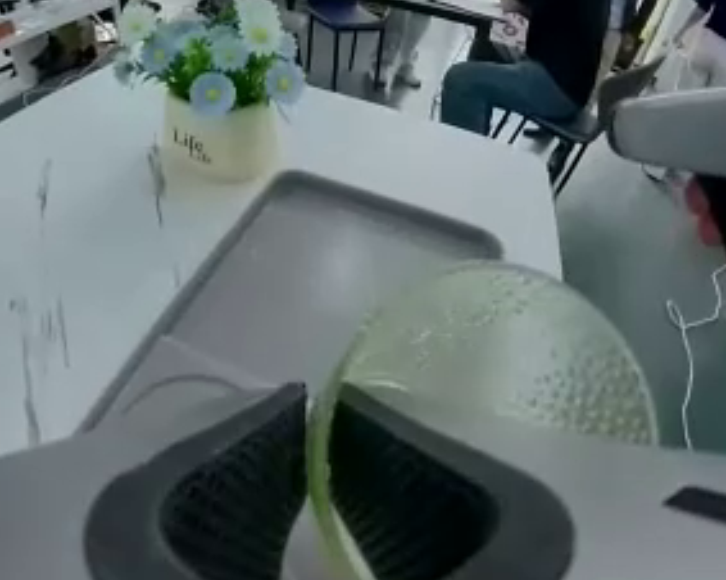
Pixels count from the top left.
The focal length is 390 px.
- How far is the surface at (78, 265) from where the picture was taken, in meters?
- ~0.269 m
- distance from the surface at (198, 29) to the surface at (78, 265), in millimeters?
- ~229 mm
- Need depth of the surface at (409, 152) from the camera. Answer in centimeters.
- ~45.9 cm
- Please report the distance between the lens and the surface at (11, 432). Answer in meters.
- ~0.188 m
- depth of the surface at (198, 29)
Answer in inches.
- ~10.4 in
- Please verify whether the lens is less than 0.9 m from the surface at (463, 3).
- no
